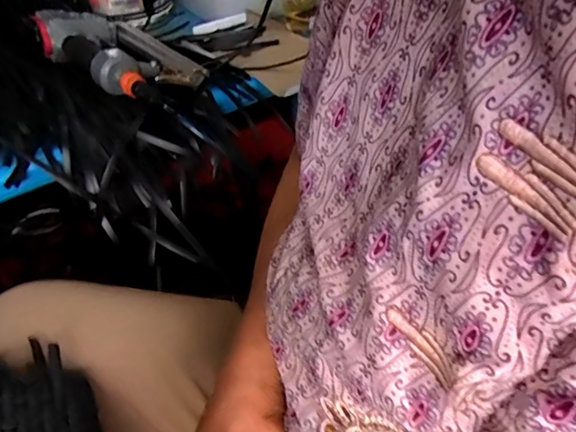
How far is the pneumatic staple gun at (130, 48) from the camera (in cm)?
66.2
